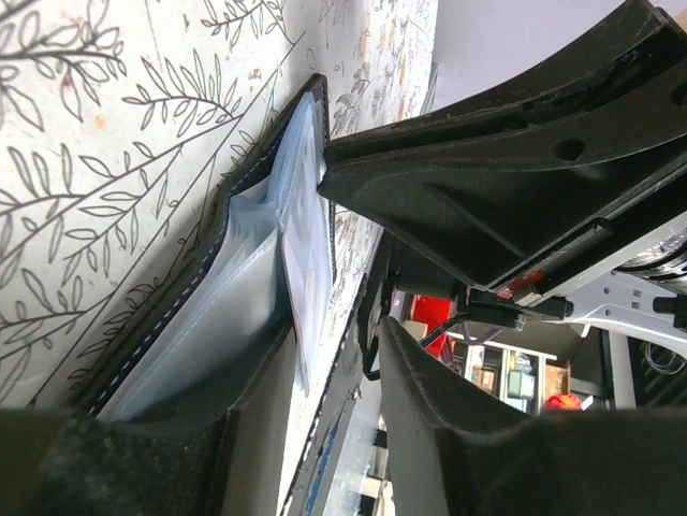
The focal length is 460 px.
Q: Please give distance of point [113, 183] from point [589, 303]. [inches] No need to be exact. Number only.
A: 15
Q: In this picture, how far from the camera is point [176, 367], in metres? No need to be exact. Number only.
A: 0.09
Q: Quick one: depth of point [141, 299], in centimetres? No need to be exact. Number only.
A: 9
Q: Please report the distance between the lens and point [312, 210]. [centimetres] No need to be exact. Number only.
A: 16
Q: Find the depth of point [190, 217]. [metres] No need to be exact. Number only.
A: 0.10
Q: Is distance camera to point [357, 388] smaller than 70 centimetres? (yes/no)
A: Yes
